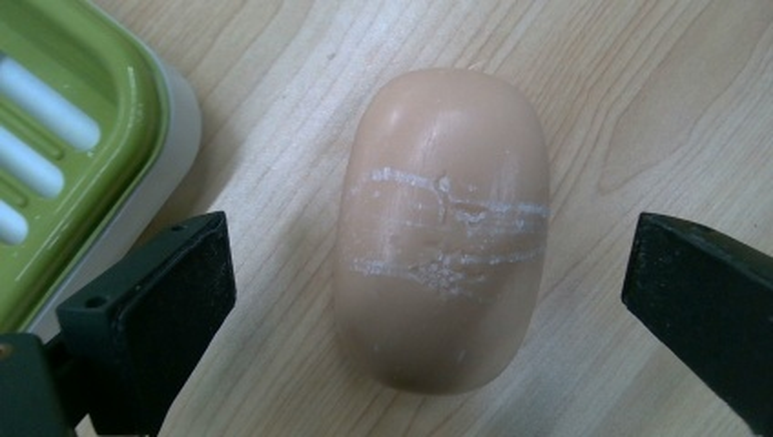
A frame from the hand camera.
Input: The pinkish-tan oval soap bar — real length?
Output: 8.9 cm.
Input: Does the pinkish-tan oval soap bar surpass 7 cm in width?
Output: No.
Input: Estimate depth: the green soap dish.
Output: 11.4 cm.
